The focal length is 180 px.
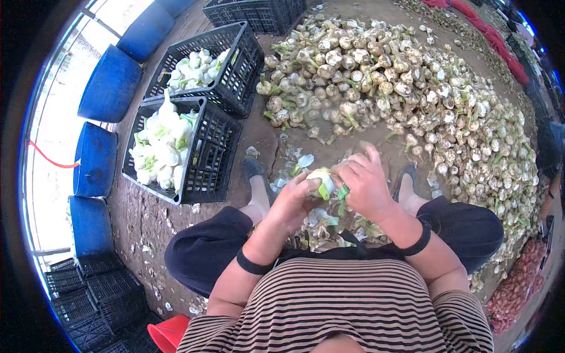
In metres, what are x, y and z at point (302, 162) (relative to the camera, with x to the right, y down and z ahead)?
(0.016, -0.066, 0.679)

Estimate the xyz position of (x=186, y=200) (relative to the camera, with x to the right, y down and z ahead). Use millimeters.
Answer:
(-300, 54, 415)

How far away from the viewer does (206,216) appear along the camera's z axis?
0.620 metres

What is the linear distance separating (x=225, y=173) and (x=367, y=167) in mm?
486

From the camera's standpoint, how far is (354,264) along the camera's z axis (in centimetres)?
23.9

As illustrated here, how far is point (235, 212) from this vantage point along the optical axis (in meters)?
0.468

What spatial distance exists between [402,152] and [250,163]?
1.967 ft

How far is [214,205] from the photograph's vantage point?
2.010 ft

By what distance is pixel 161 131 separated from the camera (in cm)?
39.8

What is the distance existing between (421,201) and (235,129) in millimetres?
692

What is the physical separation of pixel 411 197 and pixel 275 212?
488mm

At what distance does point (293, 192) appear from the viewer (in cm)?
29.6

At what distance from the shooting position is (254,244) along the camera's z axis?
0.940 feet

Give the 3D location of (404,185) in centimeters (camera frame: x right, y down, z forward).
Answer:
(38.7, 1.9, 58.7)

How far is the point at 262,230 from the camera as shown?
0.959 ft

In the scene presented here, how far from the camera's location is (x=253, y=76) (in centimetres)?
58.7

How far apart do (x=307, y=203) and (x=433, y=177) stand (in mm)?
647
